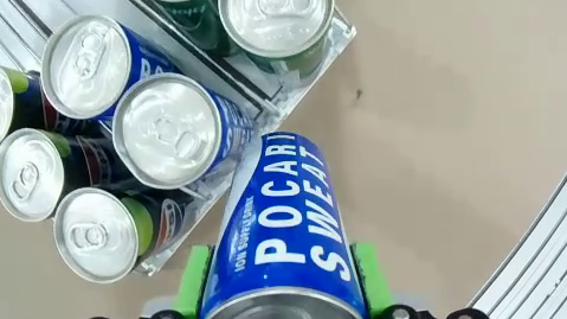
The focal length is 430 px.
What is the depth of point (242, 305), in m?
0.098
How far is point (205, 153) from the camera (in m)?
0.188
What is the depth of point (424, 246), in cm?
32.2
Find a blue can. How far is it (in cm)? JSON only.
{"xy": [281, 289], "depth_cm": 9.7}
